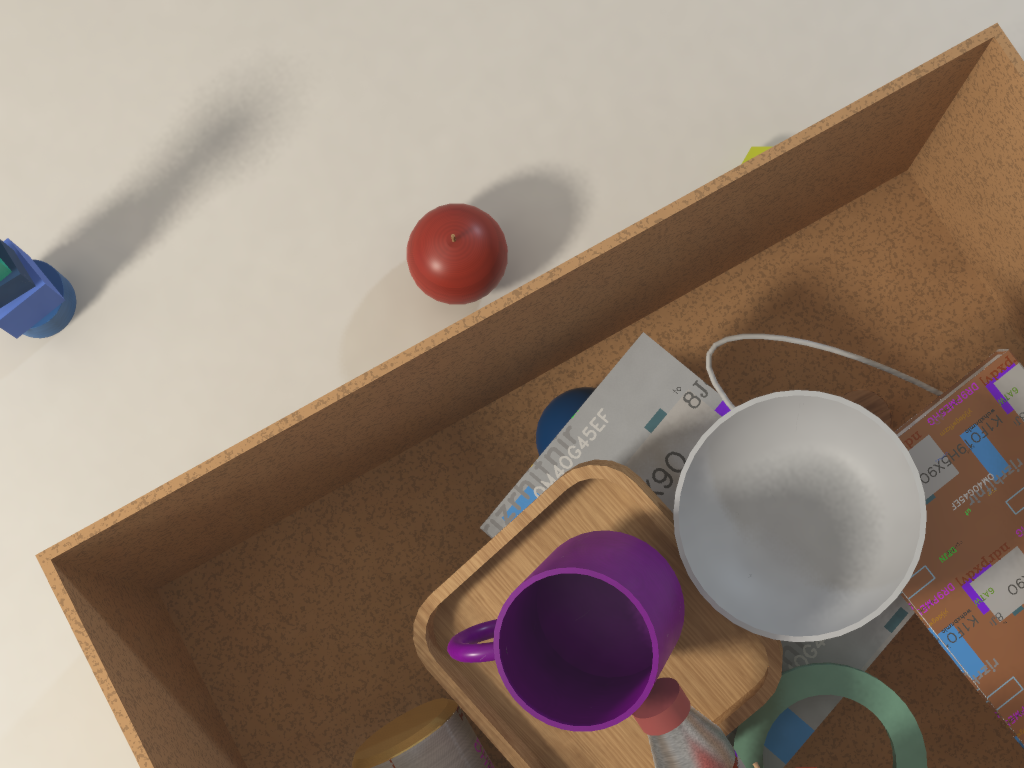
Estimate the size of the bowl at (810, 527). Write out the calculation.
True size ≈ 13.8 cm
Endpoints: (710, 427), (888, 605)
Size in the image = √((888 − 710)² + (605 − 427)²) = 252 px
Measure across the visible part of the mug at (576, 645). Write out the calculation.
True size ≈ 11.5 cm
Endpoints: (514, 699), (670, 566)
Size in the image = √((670 − 514)² + (699 − 566)²) = 205 px
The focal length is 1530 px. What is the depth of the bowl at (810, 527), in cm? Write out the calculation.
Depth = focal length × true size / size in the image = 1530 × 13.8 / 252 = 83.8 cm
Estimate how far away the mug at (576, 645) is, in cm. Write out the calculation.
Depth = focal length × true size / size in the image = 1530 × 11.5 / 205 = 85.8 cm
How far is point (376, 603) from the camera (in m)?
1.015
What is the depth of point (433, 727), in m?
0.909
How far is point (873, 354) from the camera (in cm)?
103.9
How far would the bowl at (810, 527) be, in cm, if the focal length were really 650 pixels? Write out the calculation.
Depth = focal length × true size / size in the image = 650 × 13.8 / 252 = 35.6 cm
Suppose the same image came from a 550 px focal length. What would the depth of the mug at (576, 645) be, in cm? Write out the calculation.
Depth = focal length × true size / size in the image = 550 × 11.5 / 205 = 30.9 cm
